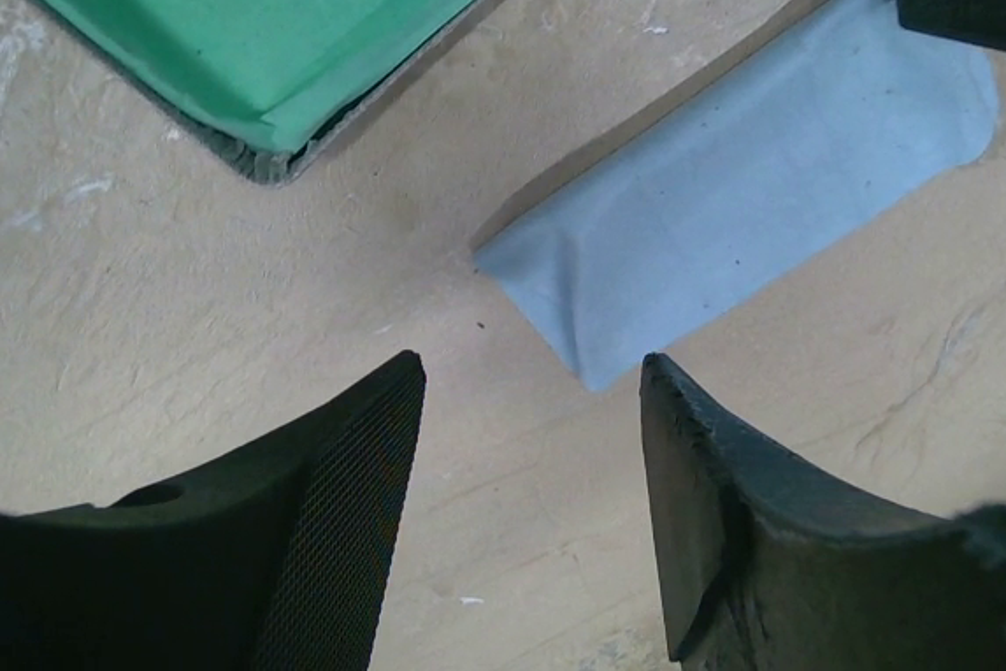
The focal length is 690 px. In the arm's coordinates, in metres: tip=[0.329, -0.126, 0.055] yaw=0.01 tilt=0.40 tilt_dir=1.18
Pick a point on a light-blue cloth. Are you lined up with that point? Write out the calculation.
Light-blue cloth: at (855, 108)
Going straight down, the gripper lands at: (514, 283)
Error right in the picture ≈ 0.090 m
Error up in the picture ≈ 0.044 m
Picture right, in the arm's axes = (cos(yaw), sin(yaw)) = (cos(0.01), sin(0.01)) = (1.000, 0.010)
Picture up, in the arm's axes = (-sin(yaw), cos(yaw)) = (-0.010, 1.000)
Move = error right * picture right + error up * picture up = 0.090 * (1.000, 0.010) + 0.044 * (-0.010, 1.000) = (0.090, 0.045) m
Target = tip + move = (0.329, -0.126) + (0.090, 0.045) = (0.419, -0.081) m
Distance to move = sqrt(0.090^2 + 0.045^2) = 0.101 m
Lined up (within 0.02 m)? 0.101 >= 0.02, so no
